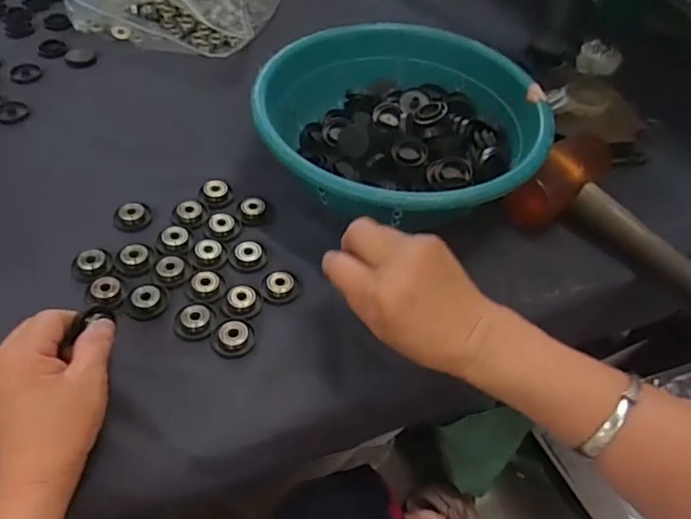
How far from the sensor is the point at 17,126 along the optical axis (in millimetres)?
619

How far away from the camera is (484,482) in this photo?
31.92 inches

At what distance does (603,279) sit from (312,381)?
27.4cm

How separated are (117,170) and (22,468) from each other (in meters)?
0.376

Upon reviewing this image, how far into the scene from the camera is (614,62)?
57.4 cm

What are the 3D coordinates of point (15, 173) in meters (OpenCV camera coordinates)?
(-0.333, -0.087, 0.581)

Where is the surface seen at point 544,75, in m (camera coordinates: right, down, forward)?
(0.237, -0.220, 0.686)

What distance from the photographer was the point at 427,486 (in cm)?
83.3

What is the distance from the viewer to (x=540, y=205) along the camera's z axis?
530 millimetres

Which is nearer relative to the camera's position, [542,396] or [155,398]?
[542,396]

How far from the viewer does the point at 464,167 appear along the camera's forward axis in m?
0.526

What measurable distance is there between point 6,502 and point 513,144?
1.601 feet

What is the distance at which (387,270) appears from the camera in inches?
13.66

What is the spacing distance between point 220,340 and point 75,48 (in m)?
0.484

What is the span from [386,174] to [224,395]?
0.257m

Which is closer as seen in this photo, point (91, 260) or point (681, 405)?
point (681, 405)

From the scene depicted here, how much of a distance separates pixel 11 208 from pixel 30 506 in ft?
1.117

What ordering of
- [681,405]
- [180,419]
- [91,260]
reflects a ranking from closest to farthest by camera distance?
[681,405] < [180,419] < [91,260]

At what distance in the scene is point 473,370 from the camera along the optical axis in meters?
0.355

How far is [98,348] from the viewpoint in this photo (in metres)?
0.368

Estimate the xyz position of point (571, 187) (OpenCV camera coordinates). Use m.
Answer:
(0.206, -0.065, 0.523)

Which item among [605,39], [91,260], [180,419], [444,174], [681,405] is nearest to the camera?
[681,405]
